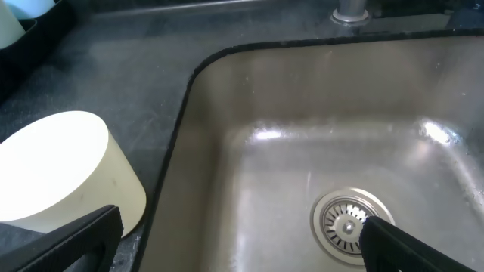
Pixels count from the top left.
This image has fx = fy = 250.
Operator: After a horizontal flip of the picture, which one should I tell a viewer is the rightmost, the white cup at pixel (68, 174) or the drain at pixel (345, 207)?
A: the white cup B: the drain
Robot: A
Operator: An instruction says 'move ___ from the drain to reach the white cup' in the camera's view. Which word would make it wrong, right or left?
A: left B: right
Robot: B
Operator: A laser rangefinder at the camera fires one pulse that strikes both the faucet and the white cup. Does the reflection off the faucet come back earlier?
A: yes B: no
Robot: B
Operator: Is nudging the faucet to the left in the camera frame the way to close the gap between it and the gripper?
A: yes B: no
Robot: A
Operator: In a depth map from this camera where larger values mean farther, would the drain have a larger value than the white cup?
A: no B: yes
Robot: B
